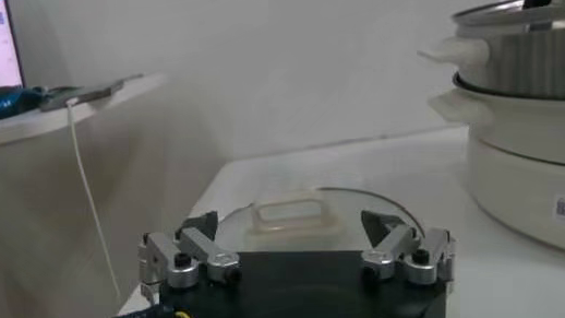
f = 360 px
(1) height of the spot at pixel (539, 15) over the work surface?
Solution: It's 0.216 metres up.
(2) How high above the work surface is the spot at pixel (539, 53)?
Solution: Its height is 0.186 metres.
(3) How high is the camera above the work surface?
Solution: The camera is at 0.248 metres.
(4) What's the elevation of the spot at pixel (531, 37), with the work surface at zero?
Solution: Its height is 0.200 metres.
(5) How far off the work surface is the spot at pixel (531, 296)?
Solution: Its height is 0.000 metres.
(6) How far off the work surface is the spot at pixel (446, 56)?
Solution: It's 0.188 metres up.
